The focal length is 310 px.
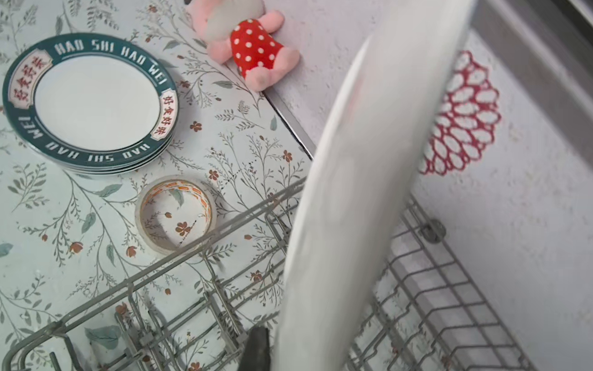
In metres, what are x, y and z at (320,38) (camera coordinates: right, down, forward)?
(0.035, -0.211, 0.461)

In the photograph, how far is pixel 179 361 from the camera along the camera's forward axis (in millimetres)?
320

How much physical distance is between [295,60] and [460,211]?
0.318 meters

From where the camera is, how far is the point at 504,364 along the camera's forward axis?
46.8 cm

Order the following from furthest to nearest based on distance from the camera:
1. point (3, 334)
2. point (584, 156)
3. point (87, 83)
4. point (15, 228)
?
point (87, 83) > point (584, 156) > point (15, 228) > point (3, 334)

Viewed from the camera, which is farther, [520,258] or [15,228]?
[520,258]

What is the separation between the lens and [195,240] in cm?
37.3

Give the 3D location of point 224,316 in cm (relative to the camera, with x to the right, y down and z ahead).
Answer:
(-8.4, 13.9, 35.2)

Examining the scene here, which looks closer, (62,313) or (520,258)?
(62,313)

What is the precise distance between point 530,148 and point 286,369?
39.1 cm

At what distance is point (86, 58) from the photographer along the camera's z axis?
0.372 metres

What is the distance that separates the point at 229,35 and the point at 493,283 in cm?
51.6

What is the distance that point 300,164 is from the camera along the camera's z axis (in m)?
0.495

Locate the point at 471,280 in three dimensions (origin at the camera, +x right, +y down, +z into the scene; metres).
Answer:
(0.253, 0.128, 0.469)

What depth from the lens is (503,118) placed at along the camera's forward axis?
0.355 meters

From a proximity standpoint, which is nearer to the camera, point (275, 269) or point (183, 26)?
point (275, 269)

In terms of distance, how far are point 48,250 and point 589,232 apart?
22.45 inches

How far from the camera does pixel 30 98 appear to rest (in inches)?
12.63

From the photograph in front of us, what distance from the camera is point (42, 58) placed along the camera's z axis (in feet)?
1.112

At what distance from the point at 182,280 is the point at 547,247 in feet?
1.413

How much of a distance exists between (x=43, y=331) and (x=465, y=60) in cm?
49.0

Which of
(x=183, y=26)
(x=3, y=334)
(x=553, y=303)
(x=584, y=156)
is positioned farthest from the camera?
(x=183, y=26)

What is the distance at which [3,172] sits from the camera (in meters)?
0.307
